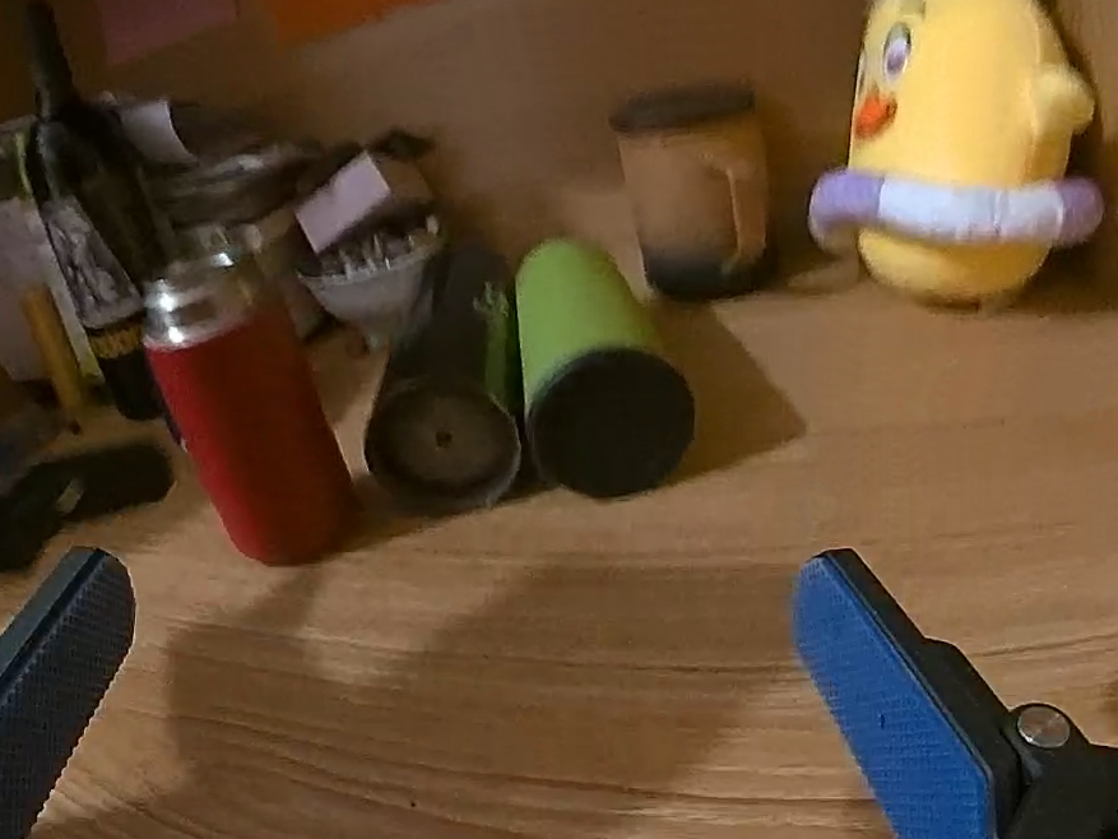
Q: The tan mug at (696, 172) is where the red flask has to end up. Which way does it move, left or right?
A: right
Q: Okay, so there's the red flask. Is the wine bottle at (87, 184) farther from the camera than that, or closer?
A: farther
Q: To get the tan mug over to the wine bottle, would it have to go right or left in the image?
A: left
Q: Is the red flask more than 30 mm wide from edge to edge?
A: yes
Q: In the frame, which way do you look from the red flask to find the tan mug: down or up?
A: up
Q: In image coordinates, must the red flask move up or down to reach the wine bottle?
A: up
